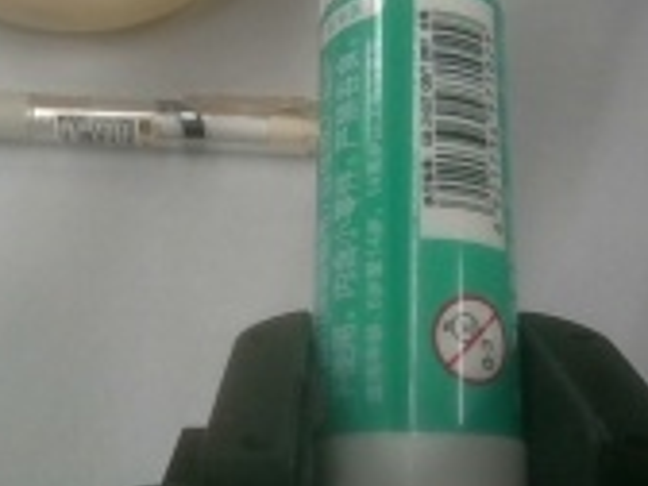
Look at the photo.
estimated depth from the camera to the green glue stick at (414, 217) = 86 millimeters
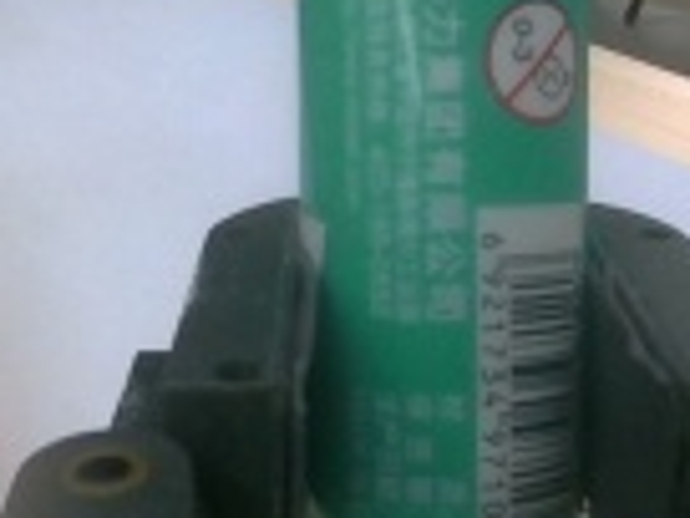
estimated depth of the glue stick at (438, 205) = 88 millimeters
